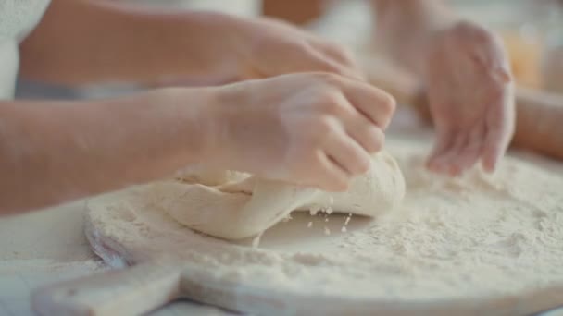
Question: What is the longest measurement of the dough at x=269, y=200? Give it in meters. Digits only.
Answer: 0.155

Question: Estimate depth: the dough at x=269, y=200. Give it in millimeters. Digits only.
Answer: 638

